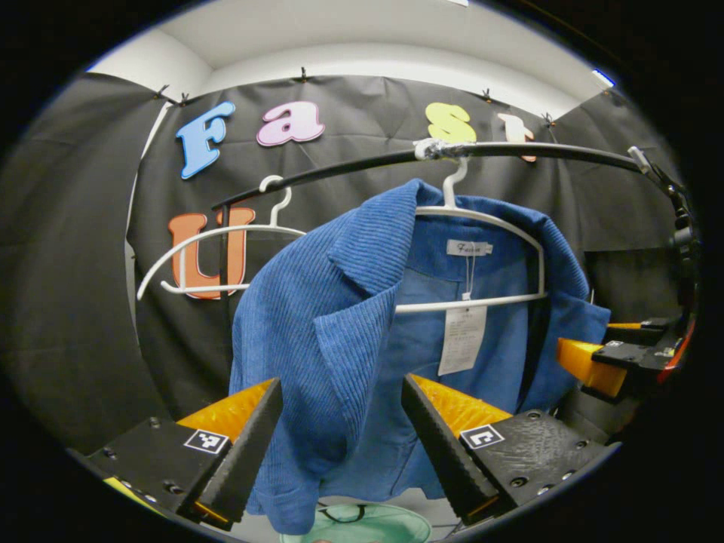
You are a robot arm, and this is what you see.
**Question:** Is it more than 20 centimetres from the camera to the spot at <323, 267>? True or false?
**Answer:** false

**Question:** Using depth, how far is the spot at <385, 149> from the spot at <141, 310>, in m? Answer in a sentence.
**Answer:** The distance of the spot at <385, 149> from the spot at <141, 310> is about 0.950 metres.

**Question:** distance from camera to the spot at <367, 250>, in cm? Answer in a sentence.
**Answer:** The range from the camera to the spot at <367, 250> is 16.7 centimetres.

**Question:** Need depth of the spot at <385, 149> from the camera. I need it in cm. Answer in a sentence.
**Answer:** The spot at <385, 149> sits 60.2 centimetres from the camera.

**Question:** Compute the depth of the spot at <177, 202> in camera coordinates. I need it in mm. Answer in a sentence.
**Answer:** In camera coordinates, the spot at <177, 202> has a depth of 543 millimetres.

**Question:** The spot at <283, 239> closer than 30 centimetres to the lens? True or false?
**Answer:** false

